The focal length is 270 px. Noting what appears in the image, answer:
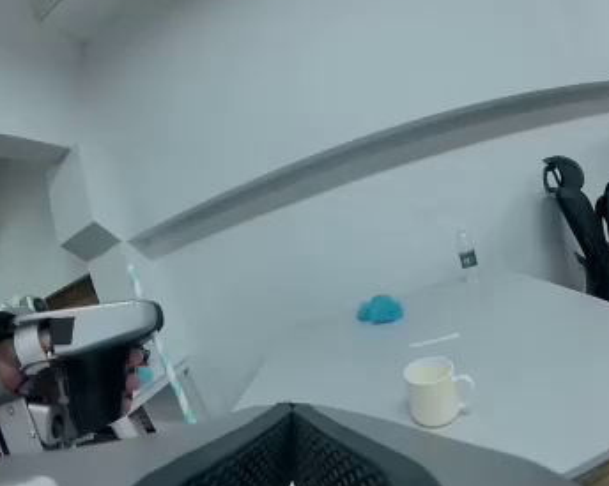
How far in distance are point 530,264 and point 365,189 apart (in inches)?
37.48

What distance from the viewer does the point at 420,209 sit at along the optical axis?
126.6cm

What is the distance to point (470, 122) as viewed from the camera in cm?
121.5

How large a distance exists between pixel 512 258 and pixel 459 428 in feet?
3.967

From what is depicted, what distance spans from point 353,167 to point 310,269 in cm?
55.8

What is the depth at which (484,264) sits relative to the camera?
1.208 metres

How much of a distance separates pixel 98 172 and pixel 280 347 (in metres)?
1.479

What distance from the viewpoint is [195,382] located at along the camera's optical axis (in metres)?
1.490

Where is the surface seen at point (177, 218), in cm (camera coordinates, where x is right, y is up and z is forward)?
(-69.7, 14.8, 140.4)

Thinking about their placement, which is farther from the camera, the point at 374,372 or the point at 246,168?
the point at 246,168

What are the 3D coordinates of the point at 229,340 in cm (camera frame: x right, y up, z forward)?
(-43.7, -55.8, 144.4)

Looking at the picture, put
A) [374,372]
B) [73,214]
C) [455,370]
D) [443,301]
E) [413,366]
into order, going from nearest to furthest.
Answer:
1. [413,366]
2. [455,370]
3. [374,372]
4. [443,301]
5. [73,214]

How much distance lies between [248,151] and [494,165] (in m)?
1.227

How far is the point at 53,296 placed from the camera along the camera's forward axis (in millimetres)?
1725

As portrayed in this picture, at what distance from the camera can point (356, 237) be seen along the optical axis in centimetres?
131.7

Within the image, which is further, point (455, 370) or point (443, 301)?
point (443, 301)

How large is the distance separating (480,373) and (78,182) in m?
1.973

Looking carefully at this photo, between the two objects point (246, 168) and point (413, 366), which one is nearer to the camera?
point (413, 366)

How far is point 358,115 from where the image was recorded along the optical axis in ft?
3.854

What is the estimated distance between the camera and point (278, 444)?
0.278 ft

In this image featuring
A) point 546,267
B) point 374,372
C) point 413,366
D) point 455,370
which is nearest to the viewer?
point 413,366

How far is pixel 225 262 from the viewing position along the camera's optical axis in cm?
144.2

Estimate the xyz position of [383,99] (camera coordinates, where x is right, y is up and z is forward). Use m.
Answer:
(0.358, 0.661, 1.154)
